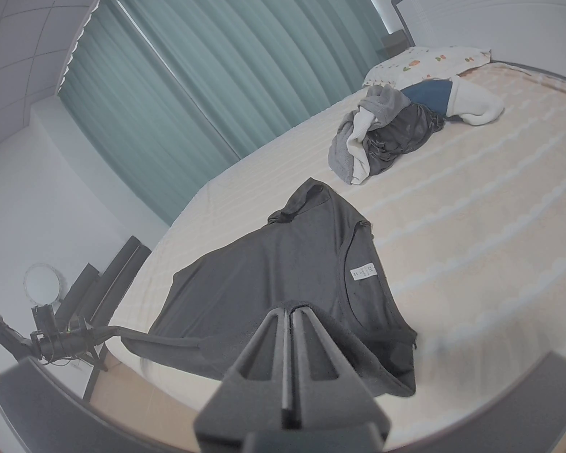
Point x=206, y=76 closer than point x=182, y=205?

yep

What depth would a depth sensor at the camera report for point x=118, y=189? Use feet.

6.4 ft

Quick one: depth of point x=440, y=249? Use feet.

0.6 ft

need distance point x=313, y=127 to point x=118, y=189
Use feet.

8.5 ft

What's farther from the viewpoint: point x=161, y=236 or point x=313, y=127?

point x=161, y=236

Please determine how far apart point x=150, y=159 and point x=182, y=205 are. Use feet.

2.3 ft

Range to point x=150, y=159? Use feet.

6.0 ft

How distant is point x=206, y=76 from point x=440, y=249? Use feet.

6.1 ft

